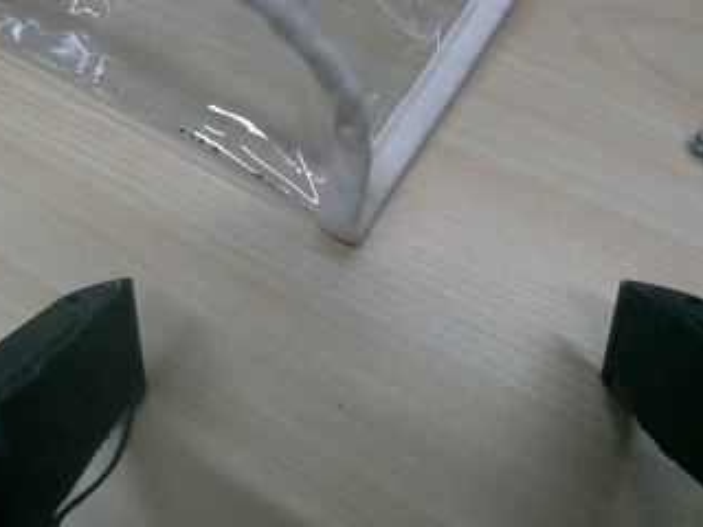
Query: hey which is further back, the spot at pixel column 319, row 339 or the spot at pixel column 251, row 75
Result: the spot at pixel column 251, row 75
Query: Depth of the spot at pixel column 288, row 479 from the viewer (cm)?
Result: 8.7 cm
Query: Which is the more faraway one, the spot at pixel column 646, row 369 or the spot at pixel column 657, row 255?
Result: the spot at pixel column 657, row 255
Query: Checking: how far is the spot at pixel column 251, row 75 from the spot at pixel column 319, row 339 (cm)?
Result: 8.0 cm
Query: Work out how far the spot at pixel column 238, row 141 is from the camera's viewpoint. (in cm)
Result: 12.3 cm
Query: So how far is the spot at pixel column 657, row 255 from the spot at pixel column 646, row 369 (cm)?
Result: 4.6 cm
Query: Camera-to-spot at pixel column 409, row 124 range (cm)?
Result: 12.7 cm
